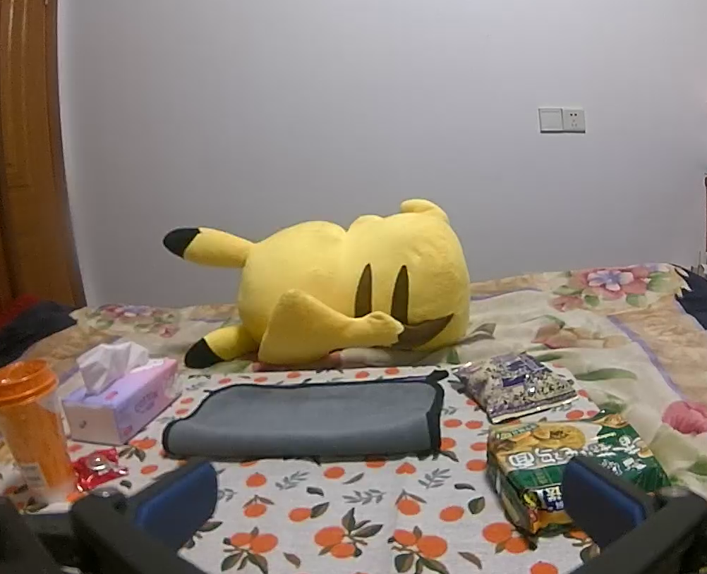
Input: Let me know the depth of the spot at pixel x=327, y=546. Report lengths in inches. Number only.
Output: 14.7
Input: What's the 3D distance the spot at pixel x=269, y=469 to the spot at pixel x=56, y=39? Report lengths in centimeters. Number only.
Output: 220.9
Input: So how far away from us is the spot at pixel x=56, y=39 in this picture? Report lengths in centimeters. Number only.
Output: 182.6
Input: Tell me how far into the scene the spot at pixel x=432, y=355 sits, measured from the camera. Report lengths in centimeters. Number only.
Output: 83.8
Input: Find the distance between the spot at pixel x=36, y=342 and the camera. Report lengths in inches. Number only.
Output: 36.9
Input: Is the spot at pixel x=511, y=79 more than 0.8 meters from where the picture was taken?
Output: yep
